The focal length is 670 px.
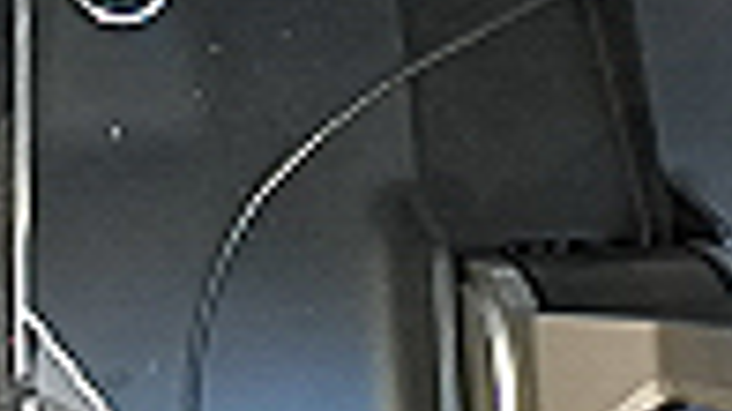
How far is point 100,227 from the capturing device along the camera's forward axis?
0.39 m

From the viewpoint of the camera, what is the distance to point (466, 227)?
45.9 centimetres

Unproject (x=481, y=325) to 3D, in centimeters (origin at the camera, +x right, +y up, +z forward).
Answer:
(6.2, -6.4, 35.3)

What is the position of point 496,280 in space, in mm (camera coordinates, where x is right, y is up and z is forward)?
(71, -40, 355)

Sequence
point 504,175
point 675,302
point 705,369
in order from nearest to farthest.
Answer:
1. point 705,369
2. point 675,302
3. point 504,175

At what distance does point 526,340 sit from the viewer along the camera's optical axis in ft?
1.04

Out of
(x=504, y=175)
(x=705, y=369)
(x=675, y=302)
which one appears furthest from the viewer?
(x=504, y=175)

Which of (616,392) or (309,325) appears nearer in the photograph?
(616,392)

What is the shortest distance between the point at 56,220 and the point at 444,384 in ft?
0.76

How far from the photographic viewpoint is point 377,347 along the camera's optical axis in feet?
1.31

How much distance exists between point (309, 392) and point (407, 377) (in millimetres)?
57

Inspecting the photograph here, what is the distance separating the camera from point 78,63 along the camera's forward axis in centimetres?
40.6

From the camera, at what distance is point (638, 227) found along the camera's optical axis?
0.49 metres

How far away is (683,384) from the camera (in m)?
0.23

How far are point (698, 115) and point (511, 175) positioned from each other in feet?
0.52

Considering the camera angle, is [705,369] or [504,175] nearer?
[705,369]

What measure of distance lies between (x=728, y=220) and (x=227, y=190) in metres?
0.36

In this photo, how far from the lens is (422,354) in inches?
15.76

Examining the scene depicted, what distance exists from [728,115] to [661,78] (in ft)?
0.21

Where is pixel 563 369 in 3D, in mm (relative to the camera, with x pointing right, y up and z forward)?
(89, -74, 292)

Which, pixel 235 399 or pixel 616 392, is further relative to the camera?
pixel 235 399

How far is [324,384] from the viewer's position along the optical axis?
39.1 centimetres

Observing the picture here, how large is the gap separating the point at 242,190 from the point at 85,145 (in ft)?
0.29
